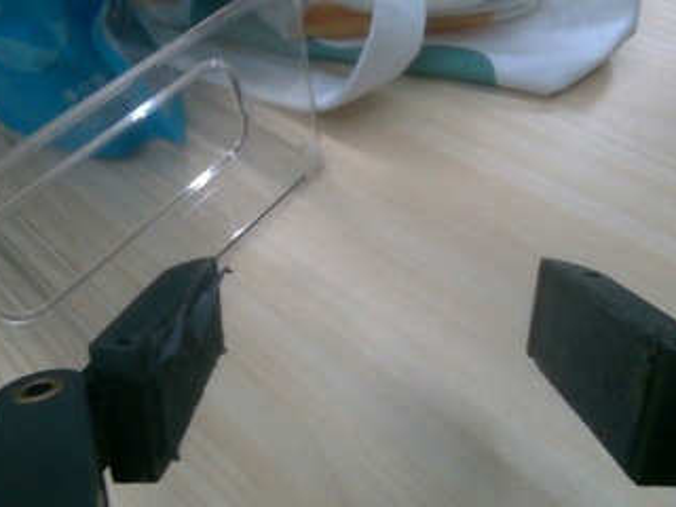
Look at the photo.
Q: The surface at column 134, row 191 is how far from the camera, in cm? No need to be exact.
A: 19 centimetres
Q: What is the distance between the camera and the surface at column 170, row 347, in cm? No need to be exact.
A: 7 centimetres
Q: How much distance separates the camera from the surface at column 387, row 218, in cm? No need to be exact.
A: 17 centimetres
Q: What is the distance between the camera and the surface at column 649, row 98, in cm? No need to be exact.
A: 19 centimetres
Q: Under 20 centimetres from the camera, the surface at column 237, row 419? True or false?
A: true
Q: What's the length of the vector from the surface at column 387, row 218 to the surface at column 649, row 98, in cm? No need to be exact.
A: 13 centimetres
